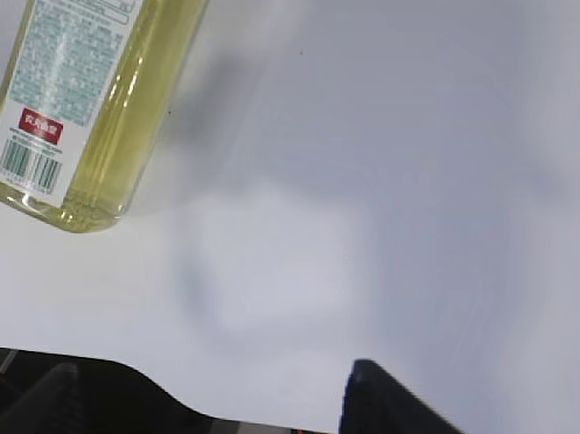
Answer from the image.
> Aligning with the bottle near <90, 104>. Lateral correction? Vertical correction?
Left: 1.8 in; up: 1.4 in
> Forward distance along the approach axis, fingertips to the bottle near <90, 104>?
About 5.3 in
